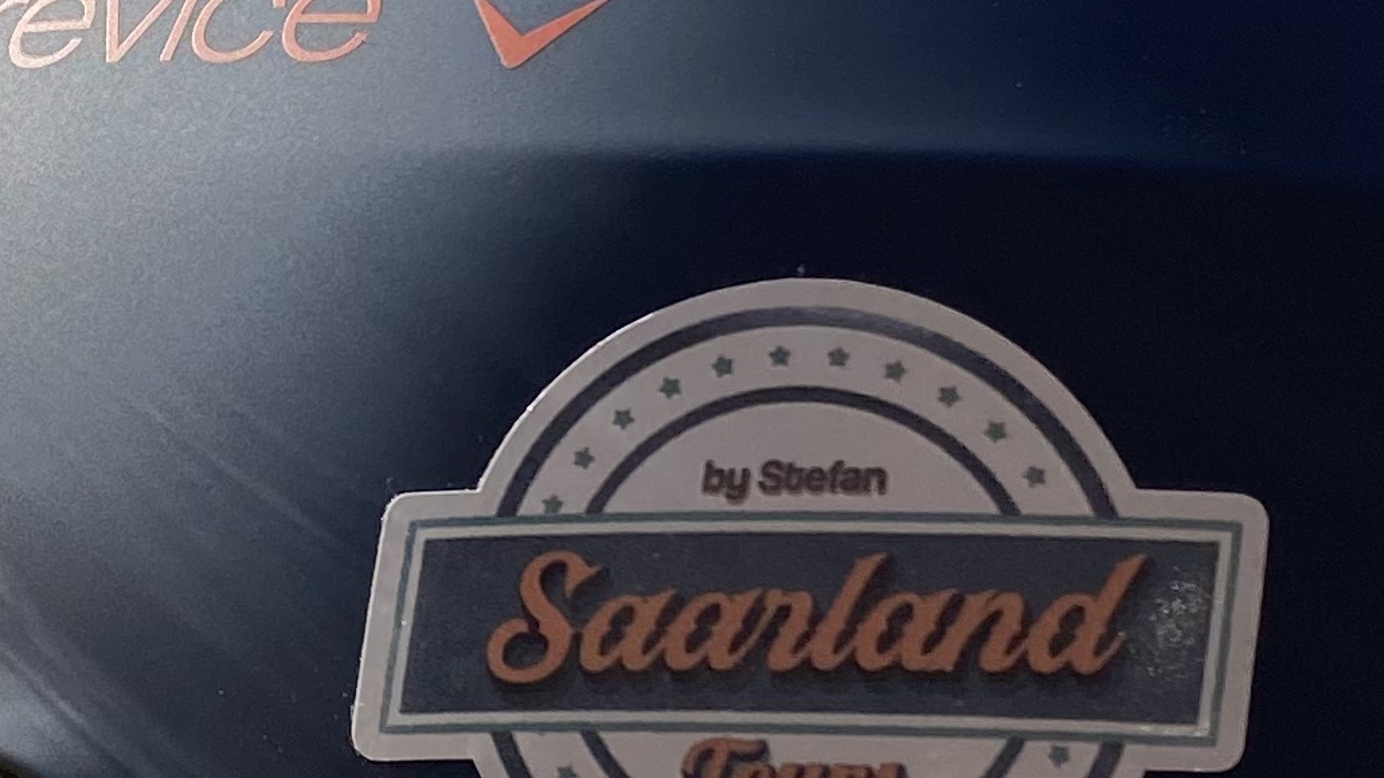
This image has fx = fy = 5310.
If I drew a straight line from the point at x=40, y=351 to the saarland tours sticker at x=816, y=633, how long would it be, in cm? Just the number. 6.9
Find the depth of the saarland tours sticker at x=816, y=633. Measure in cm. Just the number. 39.7
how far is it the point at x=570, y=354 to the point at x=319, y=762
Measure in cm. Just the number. 3.7
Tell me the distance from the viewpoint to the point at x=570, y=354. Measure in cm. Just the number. 40.7
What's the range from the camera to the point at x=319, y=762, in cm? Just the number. 40.5
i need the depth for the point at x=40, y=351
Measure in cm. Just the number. 42.8
